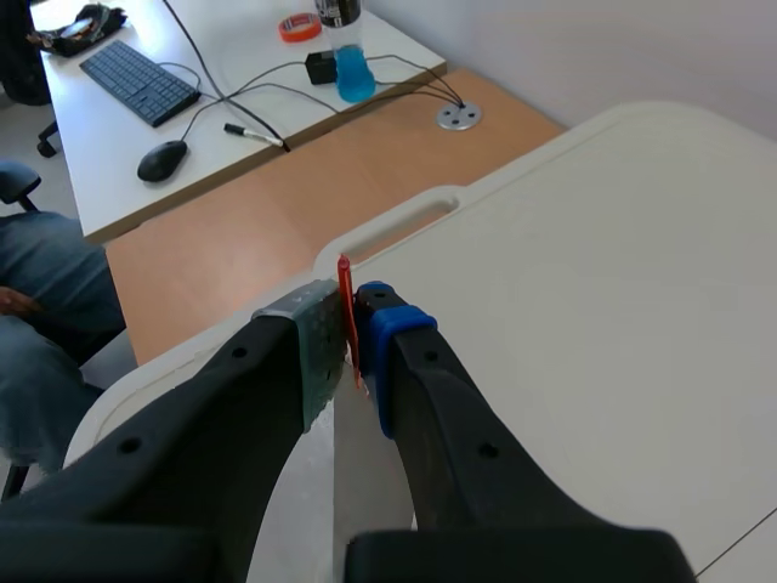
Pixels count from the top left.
**Ranking the objects by how close they appear to the image's bottom edge, closest first, does the mouse rank above the blue liquid?**
yes

**Would nudging the mouse leftward in the camera's view give it more room from the blue liquid?**
yes

**Starting a slow upward pan at the bottom of the picture, which would a viewer see before the other: the blue liquid or the mouse?**
the mouse

**Suppose the mouse and the blue liquid trade spots. Would the mouse then be the one farther right in the image?**
yes

